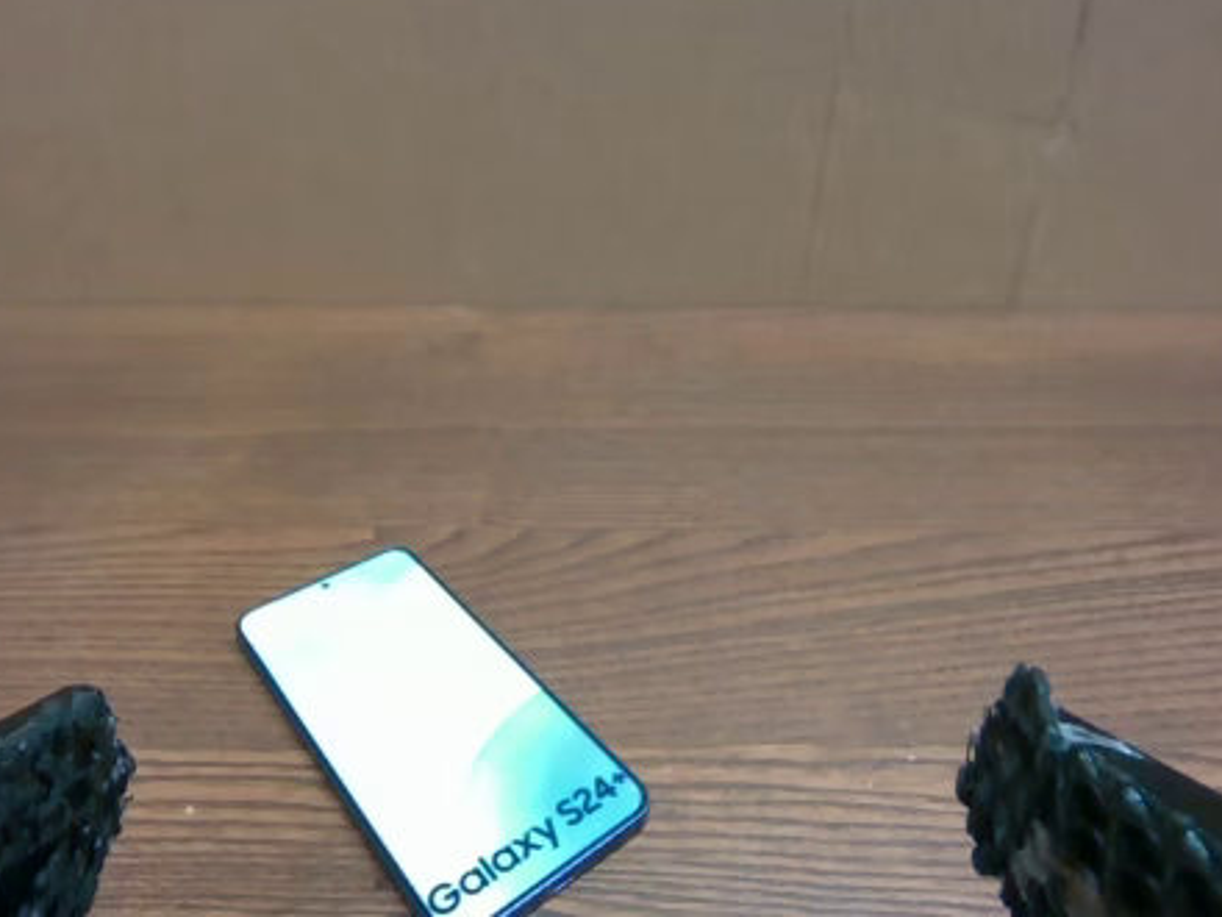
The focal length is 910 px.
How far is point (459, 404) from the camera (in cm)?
49.7
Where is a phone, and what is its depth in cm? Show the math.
Location: (490, 796)
Edges: (340, 793), (529, 670)
Apparent size = sqrt((529 - 340)**2 + (793 - 670)**2) = 225 px
Actual size ~ 7.2 cm
Depth = focal length * actual size / apparent size = 910 * 7.2 / 225 = 29.1 cm
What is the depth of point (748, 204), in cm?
58.9
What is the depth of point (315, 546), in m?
0.390
